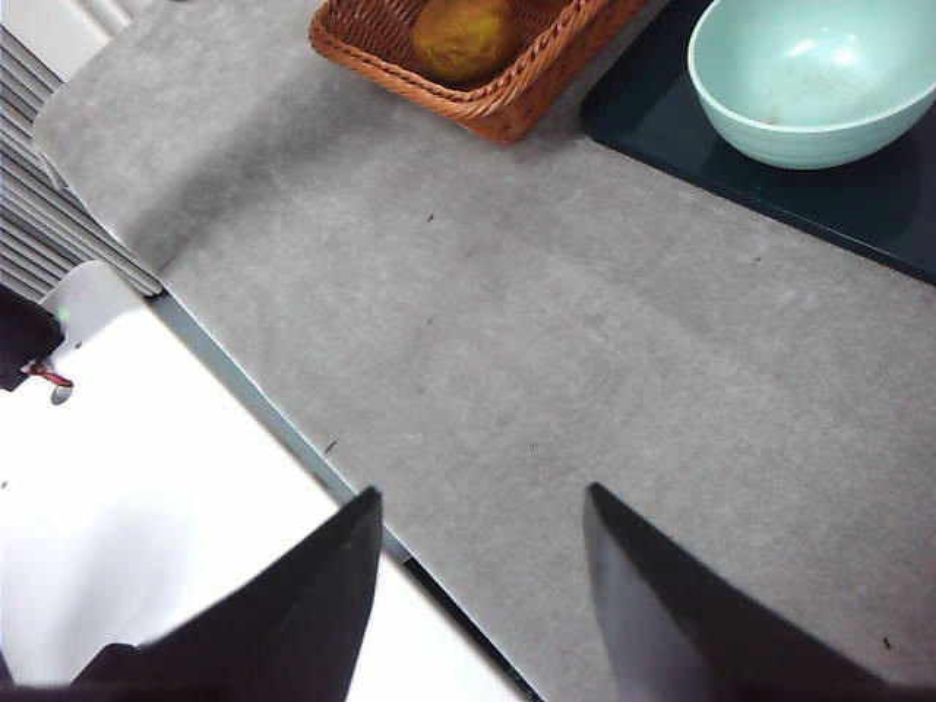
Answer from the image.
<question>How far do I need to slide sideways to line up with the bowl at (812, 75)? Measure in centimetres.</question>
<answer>18.4 to the right</answer>
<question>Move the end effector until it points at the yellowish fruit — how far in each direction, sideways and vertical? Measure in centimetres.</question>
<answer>0.9 to the left; 10.6 up</answer>
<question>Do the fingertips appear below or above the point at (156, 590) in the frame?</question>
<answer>Above.</answer>
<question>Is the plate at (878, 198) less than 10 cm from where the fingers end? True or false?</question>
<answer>False.</answer>
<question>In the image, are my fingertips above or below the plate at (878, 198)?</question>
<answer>Below.</answer>
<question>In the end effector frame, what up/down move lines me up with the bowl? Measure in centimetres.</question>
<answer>8.1 up</answer>
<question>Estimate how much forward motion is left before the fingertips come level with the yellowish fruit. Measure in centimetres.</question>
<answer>36.5</answer>
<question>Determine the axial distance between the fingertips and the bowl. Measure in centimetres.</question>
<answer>29.2</answer>
